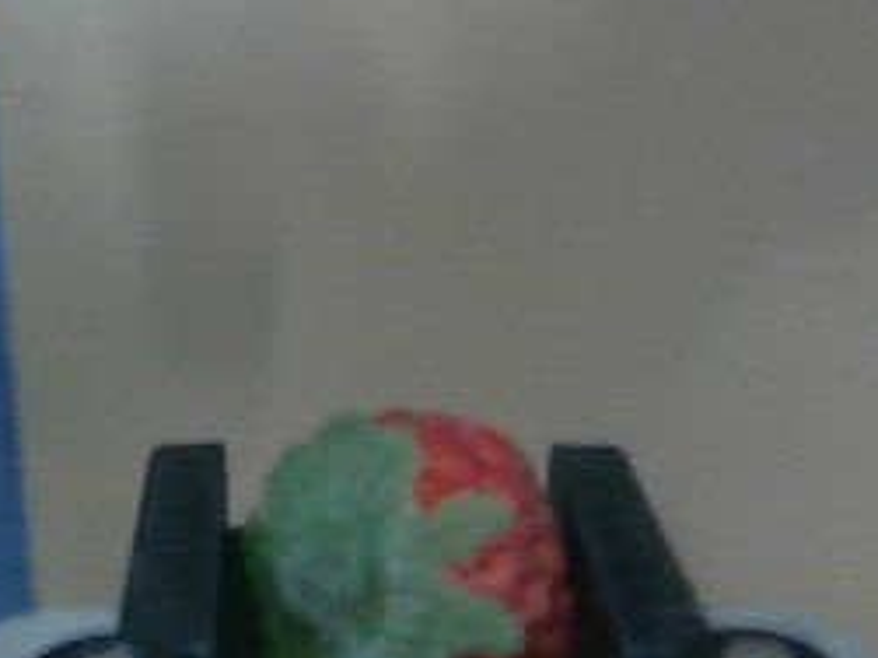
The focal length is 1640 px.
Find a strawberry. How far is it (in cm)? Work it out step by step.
Pixel: (404, 547)
Endpoints: (248, 604), (570, 610)
Apparent size = √((570 - 248)² + (610 - 604)²) = 322 px
True size ≈ 2.6 cm
Distance = focal length × true size / apparent size = 1640 × 2.6 / 322 = 13.2 cm
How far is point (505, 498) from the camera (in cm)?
13.0
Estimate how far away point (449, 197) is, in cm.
17.2
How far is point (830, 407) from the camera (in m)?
0.178
